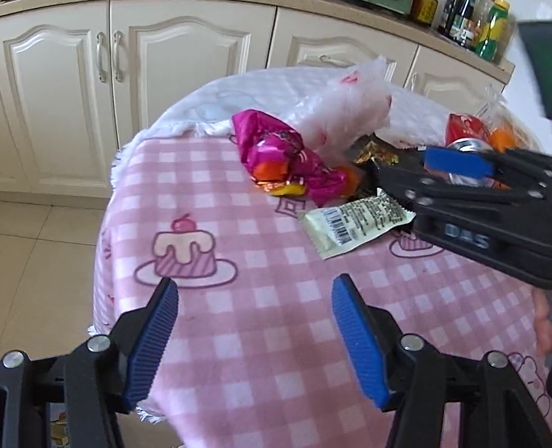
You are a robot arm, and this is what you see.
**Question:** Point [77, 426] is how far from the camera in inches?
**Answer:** 1.8 inches

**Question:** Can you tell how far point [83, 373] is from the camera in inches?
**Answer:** 2.4 inches

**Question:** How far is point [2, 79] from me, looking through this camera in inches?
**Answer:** 22.3 inches

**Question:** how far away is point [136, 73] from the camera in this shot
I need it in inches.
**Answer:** 26.5 inches

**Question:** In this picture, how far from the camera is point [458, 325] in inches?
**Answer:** 6.6 inches

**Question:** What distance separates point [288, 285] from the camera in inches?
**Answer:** 6.6 inches

